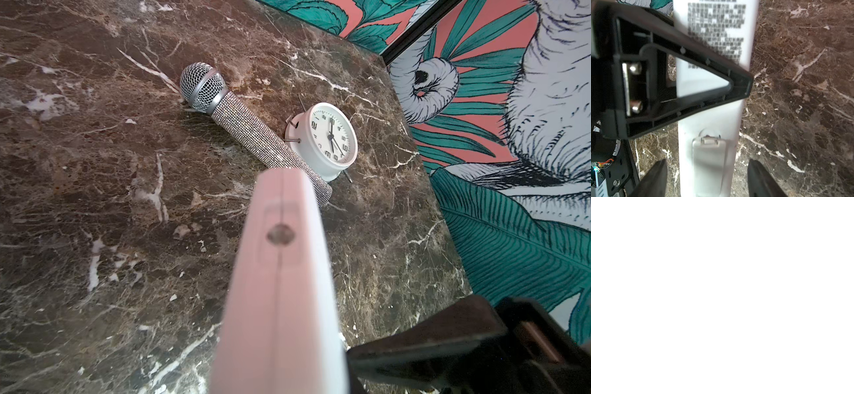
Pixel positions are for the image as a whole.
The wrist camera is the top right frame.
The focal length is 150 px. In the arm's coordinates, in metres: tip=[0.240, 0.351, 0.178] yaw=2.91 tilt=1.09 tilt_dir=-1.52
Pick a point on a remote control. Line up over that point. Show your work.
Remote control: pixel (714, 17)
Where the gripper would land: (716, 170)
Offset right in the image ≈ 0.033 m
Offset up in the image ≈ 0.062 m
Image right, in the arm's axes = (cos(yaw), sin(yaw)) = (cos(2.91), sin(2.91)) = (-0.973, 0.230)
Image up, in the arm's axes = (-sin(yaw), cos(yaw)) = (-0.230, -0.973)
Move = offset right * image right + offset up * image up = 0.033 * (-0.973, 0.230) + 0.062 * (-0.230, -0.973) = (-0.046, -0.053) m
Target = tip + move = (0.240, 0.351) + (-0.046, -0.053) = (0.194, 0.298) m
Length of the move = sqrt((-0.046)^2 + (-0.053)^2) = 0.070 m
Lined up before the move (within 0.02 m)? 0.070 >= 0.02, so no
